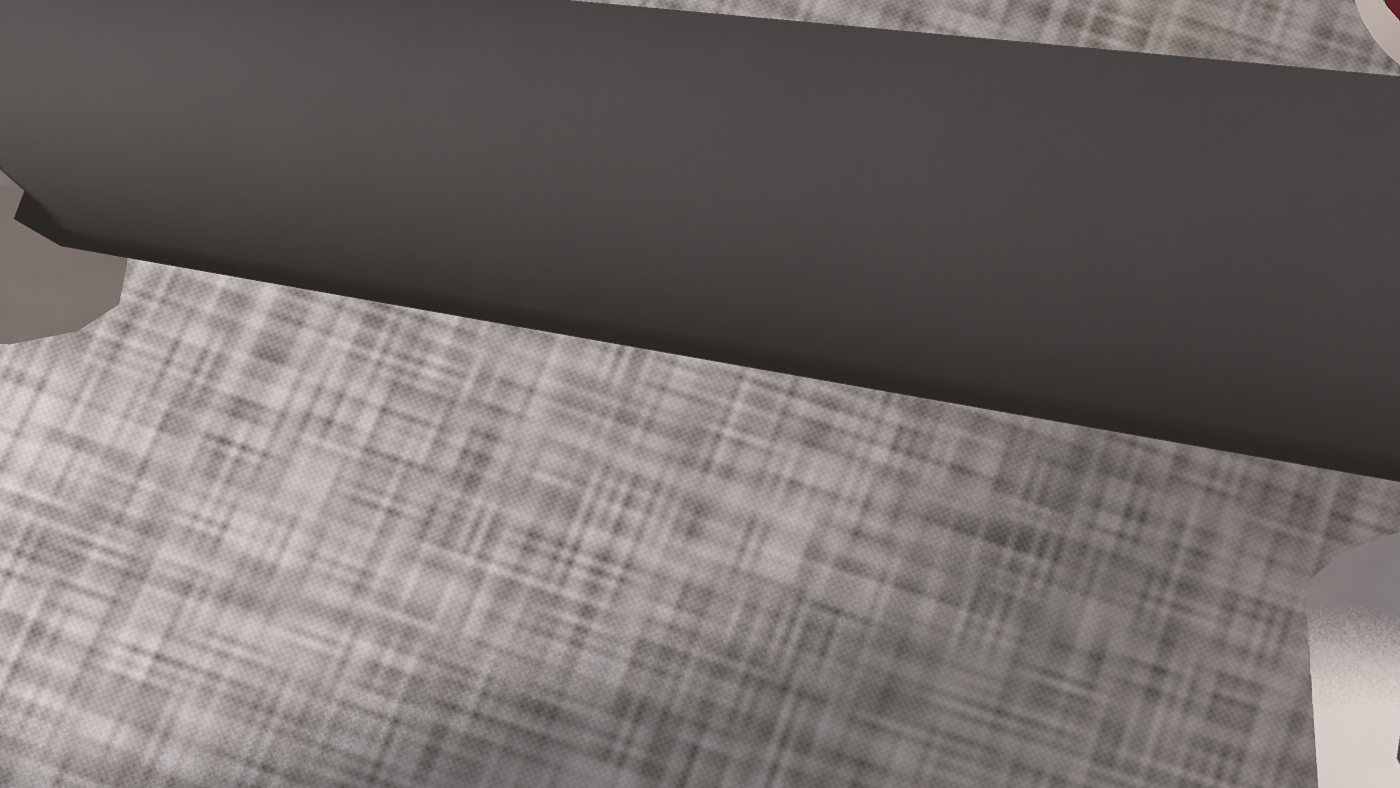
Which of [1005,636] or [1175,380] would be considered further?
[1005,636]

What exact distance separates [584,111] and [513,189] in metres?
0.016

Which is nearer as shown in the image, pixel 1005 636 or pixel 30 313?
pixel 30 313

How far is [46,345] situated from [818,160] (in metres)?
0.350

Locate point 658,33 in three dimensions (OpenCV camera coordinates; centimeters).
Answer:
(-0.6, -5.2, 43.9)

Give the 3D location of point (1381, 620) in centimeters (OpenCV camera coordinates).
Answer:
(11.0, 3.6, 48.8)

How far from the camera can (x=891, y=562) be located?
2.284 ft

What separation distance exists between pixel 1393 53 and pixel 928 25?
11.6cm

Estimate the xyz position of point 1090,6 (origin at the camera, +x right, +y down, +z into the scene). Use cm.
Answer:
(9.8, -9.7, 76.2)

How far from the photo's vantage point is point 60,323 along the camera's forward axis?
556mm

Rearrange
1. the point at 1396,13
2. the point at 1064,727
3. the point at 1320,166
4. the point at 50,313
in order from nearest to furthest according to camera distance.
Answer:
the point at 1320,166, the point at 50,313, the point at 1064,727, the point at 1396,13

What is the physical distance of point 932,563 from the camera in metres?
0.696

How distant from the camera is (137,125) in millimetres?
486

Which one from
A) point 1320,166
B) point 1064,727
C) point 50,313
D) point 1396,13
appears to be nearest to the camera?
point 1320,166

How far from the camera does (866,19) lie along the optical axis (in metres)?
0.759

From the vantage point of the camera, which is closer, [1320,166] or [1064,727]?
[1320,166]

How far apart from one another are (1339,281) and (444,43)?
0.153 metres

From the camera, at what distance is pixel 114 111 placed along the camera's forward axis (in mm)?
490

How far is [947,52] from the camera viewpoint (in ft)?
1.353

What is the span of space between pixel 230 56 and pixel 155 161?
23 mm

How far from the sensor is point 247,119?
1.550 ft

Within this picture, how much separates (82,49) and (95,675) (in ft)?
0.727

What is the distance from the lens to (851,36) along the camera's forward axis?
424mm
